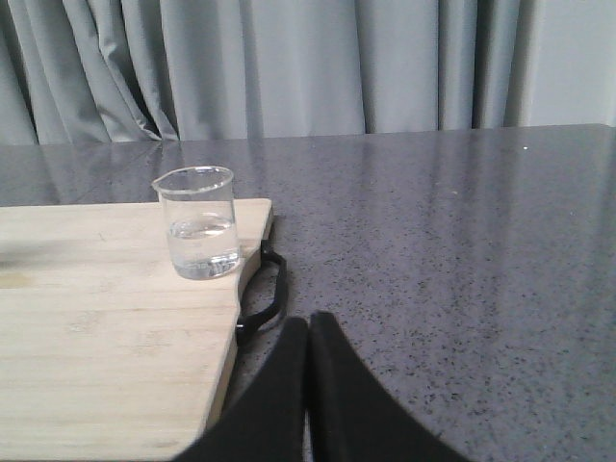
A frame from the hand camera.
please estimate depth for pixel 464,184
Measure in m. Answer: It's roughly 0.490 m from the lens.
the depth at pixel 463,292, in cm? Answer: 30.2 cm from the camera.
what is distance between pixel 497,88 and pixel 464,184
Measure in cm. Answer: Looks like 28.2 cm.
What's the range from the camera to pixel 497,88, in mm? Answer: I'd estimate 695 mm.
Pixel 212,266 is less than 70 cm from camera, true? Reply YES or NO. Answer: YES
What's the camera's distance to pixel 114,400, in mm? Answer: The camera is 208 mm from pixel 114,400.
